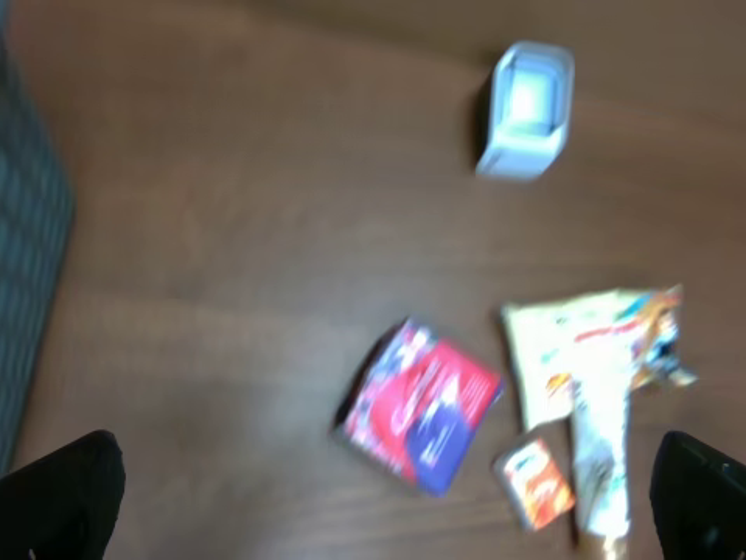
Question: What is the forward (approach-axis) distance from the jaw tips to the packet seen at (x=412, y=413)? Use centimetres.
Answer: 29.9 centimeters

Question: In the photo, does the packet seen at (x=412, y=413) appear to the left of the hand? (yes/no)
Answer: No

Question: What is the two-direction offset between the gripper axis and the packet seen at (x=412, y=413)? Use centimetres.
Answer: 3.2 centimeters right / 24.6 centimeters down

